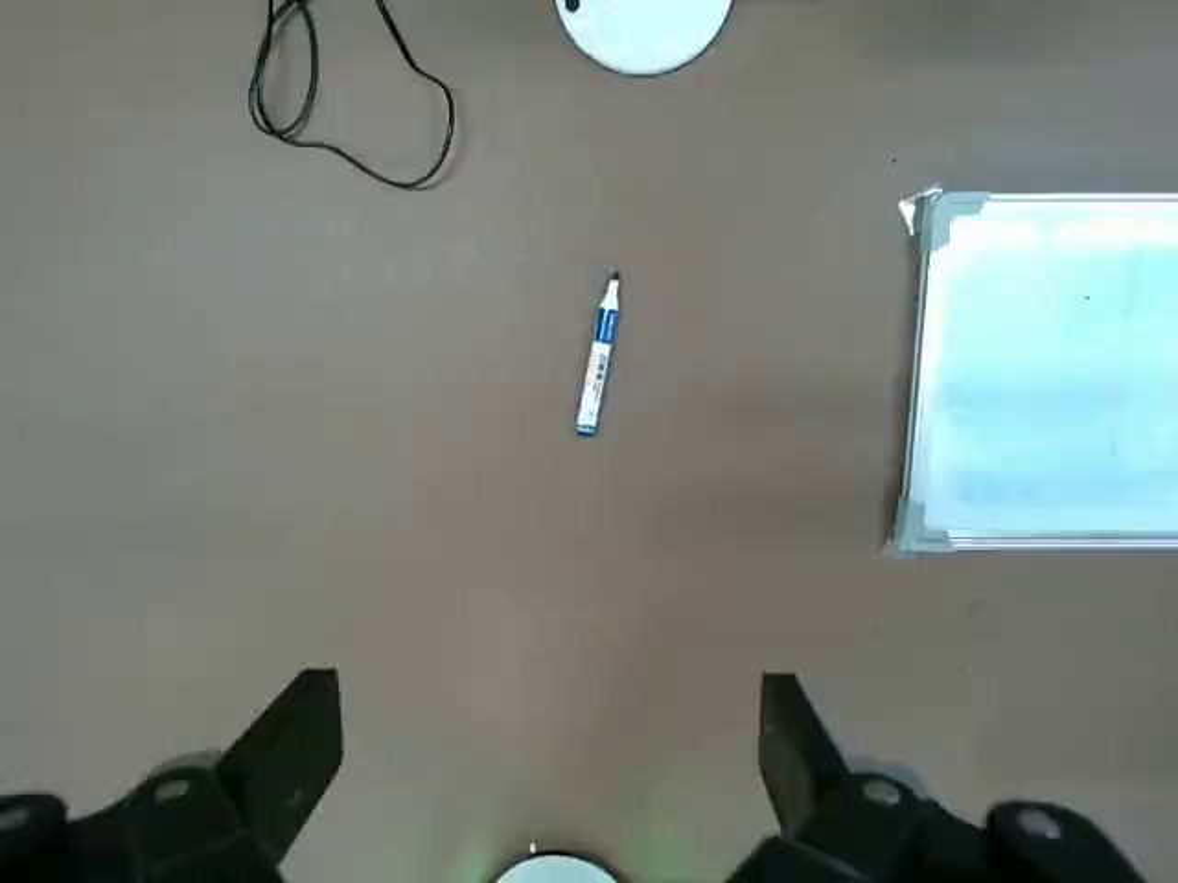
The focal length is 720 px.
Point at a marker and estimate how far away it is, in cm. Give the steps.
Location: (600, 354)
Opposite edges: (584, 436), (616, 272)
Size in pixels = sqrt((616 - 584)**2 + (436 - 272)**2) = 167 px
Physical size ~ 13.8 cm
Depth = focal length * physical size / size in pixels = 720 * 13.8 / 167 = 59.5 cm
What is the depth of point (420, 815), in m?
0.69
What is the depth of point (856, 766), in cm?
66.7
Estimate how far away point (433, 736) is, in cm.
67.0
